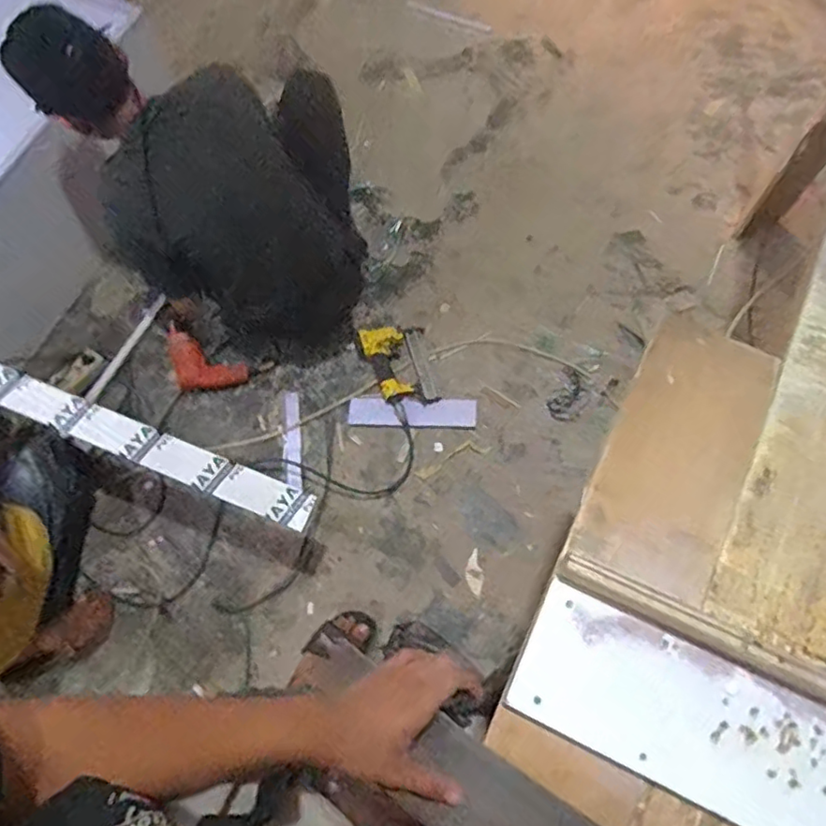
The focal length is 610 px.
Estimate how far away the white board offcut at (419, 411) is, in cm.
149.8
